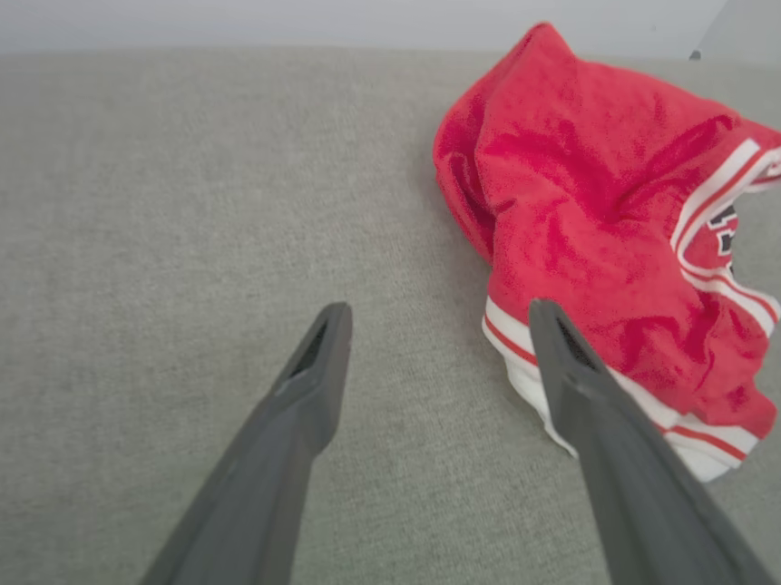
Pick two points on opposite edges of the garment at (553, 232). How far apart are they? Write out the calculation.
True span ≈ 16.9 cm
Edges: (437, 179), (771, 332)
Span in pixels = √((771 - 437)² + (332 - 179)²) = 367 px
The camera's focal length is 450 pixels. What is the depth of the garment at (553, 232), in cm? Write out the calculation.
Depth = focal length × true span / span in pixels = 450 × 16.9 / 367 = 20.7 cm
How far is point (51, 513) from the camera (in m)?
0.150
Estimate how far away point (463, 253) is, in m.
0.236
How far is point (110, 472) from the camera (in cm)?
16.0
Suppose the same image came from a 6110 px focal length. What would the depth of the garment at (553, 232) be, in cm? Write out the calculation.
Depth = focal length × true span / span in pixels = 6110 × 16.9 / 367 = 281.4 cm
